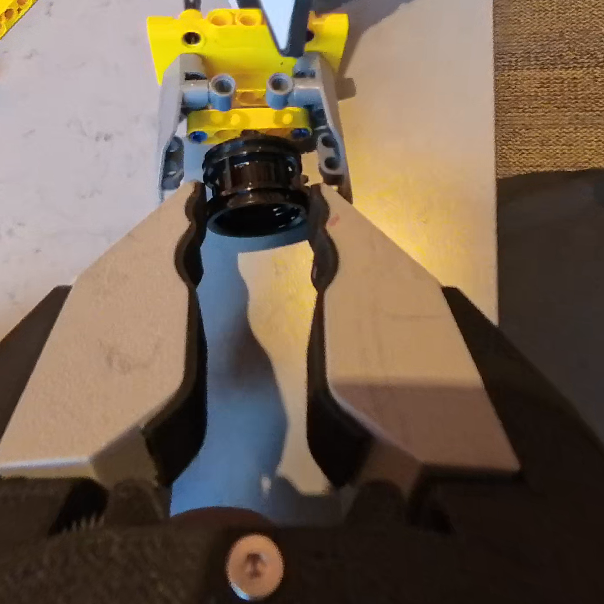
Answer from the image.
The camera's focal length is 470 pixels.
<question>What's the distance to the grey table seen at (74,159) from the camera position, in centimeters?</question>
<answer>It's roughly 16.7 centimeters from the lens.</answer>
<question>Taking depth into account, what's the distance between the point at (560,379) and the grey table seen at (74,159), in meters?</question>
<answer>roughly 0.235 meters</answer>
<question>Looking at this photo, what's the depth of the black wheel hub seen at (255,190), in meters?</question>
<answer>Approximately 0.124 meters.</answer>
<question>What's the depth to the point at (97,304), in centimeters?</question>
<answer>8.7 centimeters from the camera.</answer>
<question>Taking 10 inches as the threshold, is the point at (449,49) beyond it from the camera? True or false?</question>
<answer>False</answer>
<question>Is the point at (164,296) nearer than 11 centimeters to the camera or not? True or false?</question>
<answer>True</answer>
